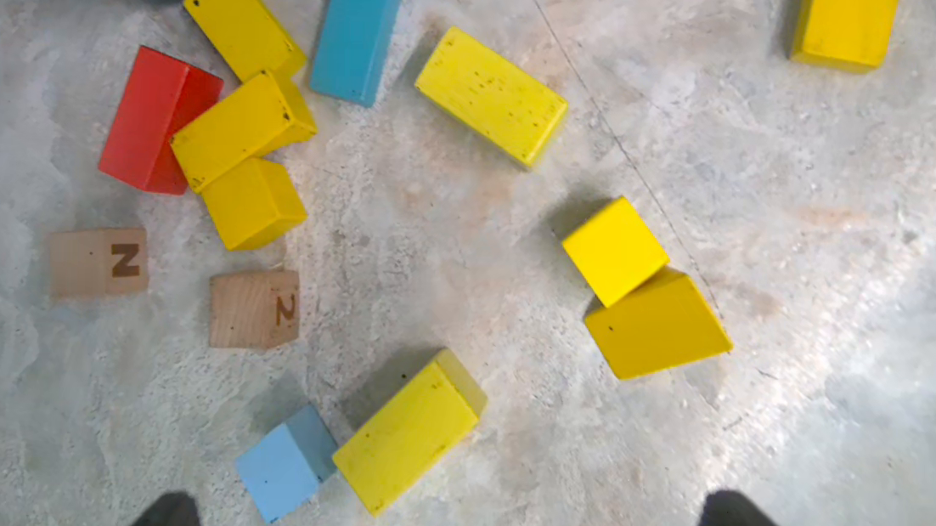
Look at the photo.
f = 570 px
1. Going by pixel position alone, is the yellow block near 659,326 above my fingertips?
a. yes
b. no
a
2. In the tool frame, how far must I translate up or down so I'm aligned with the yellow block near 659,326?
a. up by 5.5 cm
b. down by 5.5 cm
b
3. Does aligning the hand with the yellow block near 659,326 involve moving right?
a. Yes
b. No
a
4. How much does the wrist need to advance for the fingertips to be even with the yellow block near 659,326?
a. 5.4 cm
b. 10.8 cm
b
